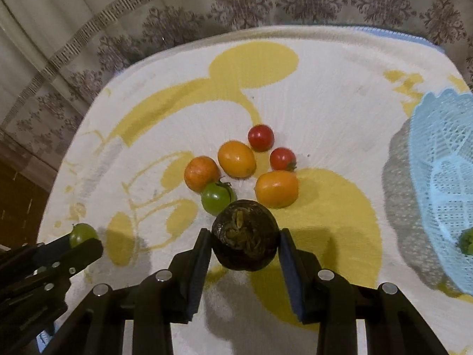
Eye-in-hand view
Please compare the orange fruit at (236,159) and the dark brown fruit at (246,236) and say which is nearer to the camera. the dark brown fruit
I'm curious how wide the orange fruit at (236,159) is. 0.044 metres
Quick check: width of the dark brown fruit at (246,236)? 0.036 metres
